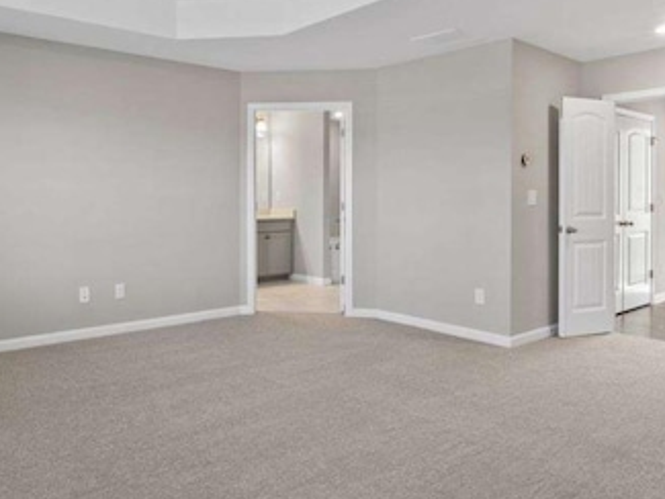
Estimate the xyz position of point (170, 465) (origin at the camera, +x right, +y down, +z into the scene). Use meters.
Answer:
(-0.74, 0.96, 2.78)

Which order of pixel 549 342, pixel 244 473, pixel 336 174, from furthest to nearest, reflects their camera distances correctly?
pixel 336 174 > pixel 549 342 > pixel 244 473

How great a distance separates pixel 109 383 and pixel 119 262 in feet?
5.04

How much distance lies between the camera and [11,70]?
4.35 meters

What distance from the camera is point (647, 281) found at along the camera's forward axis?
7.12 meters

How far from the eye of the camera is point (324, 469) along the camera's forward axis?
9.20 feet

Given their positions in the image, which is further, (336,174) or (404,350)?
(336,174)

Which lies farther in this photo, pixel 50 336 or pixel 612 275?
pixel 612 275

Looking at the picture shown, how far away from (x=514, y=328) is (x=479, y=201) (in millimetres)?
1045

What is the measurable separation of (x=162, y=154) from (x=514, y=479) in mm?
3885

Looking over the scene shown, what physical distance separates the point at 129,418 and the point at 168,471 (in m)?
0.70

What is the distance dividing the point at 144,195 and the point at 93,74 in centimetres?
112

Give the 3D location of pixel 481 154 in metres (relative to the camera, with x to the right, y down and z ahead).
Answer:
(1.21, -0.80, 5.20)

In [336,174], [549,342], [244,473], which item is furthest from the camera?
[336,174]

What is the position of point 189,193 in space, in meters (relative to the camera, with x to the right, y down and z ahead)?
(-1.35, -0.53, 5.59)

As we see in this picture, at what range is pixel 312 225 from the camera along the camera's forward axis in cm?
819

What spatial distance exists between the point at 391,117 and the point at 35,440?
13.5ft

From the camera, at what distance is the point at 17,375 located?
394 centimetres

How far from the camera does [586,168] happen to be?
18.3 feet

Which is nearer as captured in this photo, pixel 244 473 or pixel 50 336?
pixel 244 473

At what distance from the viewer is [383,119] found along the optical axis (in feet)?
19.2

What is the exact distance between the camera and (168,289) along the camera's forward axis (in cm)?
551

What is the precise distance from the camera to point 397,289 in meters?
5.88
